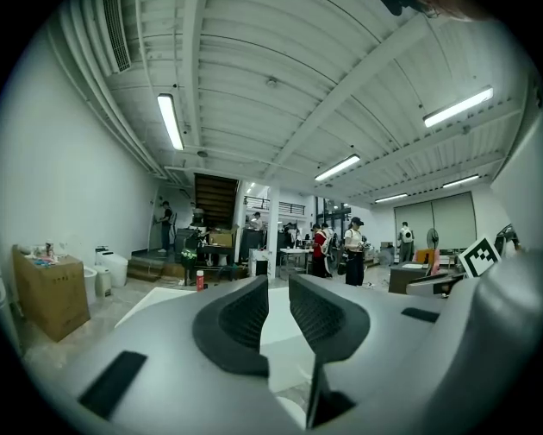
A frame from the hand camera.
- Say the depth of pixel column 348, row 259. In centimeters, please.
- 216.3 cm from the camera.
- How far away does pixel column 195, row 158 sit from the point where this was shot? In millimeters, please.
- Around 2796 mm.
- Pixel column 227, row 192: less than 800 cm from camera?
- Yes
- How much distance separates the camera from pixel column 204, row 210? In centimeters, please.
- About 413.2 cm.
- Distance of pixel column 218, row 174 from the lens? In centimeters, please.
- About 319.4 cm.
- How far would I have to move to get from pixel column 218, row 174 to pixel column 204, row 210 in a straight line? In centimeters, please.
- I'd say 154.2 cm.
